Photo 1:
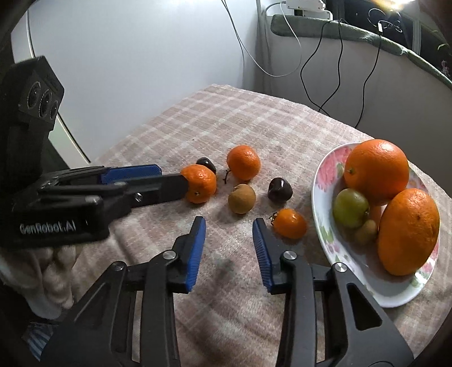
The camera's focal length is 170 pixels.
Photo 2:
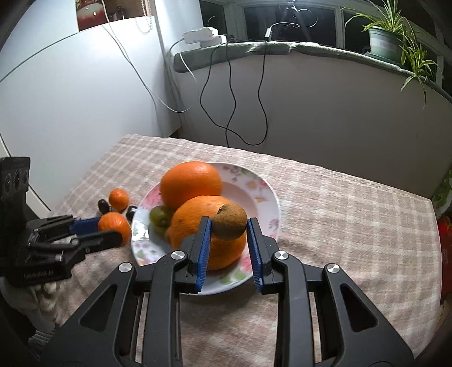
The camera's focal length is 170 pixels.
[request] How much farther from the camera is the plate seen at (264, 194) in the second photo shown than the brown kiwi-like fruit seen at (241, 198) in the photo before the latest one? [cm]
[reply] 5.1 centimeters
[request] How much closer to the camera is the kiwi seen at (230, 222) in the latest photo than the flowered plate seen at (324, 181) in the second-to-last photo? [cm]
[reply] 3.0 centimeters
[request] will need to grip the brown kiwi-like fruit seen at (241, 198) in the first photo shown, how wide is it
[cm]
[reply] 2.4 centimeters
